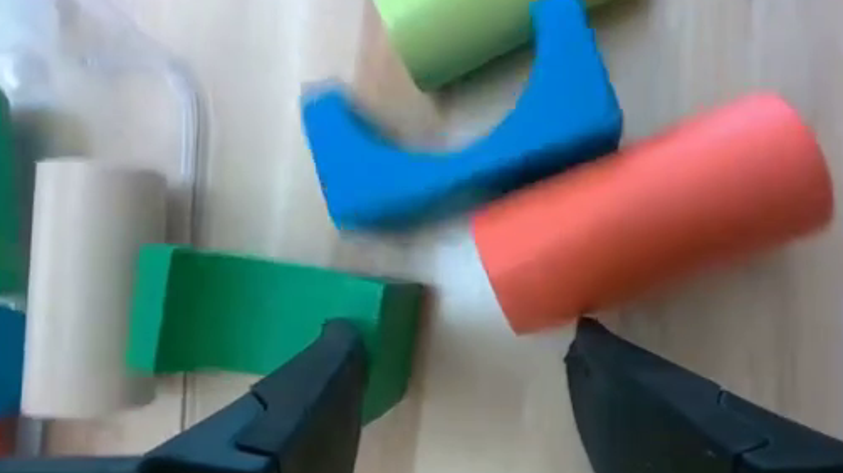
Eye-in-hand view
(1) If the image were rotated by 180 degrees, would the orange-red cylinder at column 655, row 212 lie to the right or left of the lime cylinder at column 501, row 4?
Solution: left
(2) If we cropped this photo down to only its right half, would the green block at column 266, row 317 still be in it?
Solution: no
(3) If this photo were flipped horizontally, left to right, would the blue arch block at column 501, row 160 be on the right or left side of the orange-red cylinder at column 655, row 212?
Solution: right
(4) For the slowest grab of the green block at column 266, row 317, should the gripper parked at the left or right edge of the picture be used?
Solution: right
